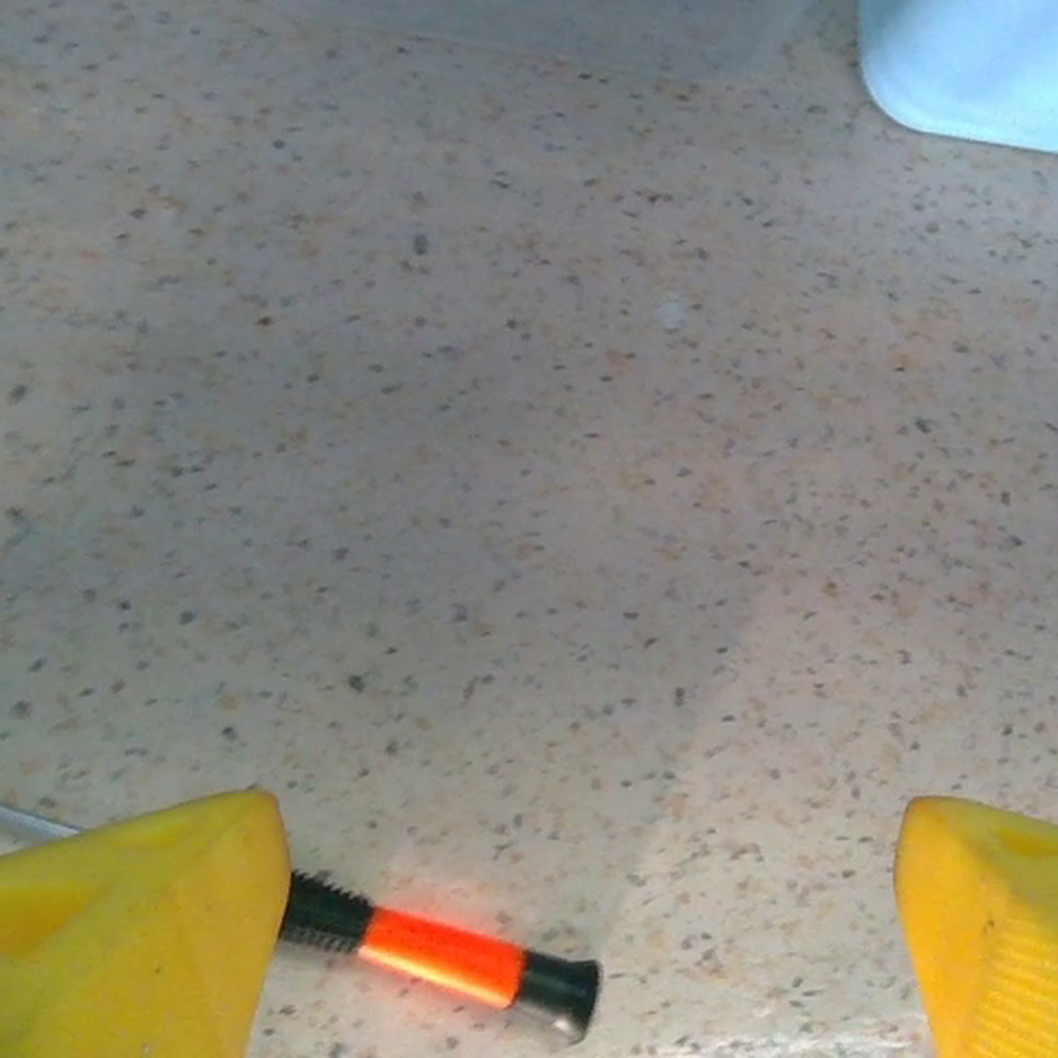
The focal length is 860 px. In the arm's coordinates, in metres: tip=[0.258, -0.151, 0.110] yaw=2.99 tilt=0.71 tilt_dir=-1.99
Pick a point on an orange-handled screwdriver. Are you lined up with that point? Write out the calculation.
Orange-handled screwdriver: at (441, 953)
Where the gripper would land, going straight down: (491, 775)
Error right in the picture ≈ -0.010 m
Error up in the picture ≈ -0.034 m
Picture right, in the arm's axes = (cos(yaw), sin(yaw)) = (cos(2.99), sin(2.99)) = (-0.989, 0.151)
Picture up, in the arm's axes = (-sin(yaw), cos(yaw)) = (-0.151, -0.989)
Move = error right × picture right + error up × picture up = -0.010 × (-0.989, 0.151) + (-0.034) × (-0.151, -0.989) = (0.015, 0.032) m
Target = tip + move = (0.258, -0.151) + (0.015, 0.032) = (0.273, -0.119) m
Distance to move = √(0.015² + 0.032²) = 0.035 m
Lined up (within 0.02 m)? 0.035 ≥ 0.02, so no
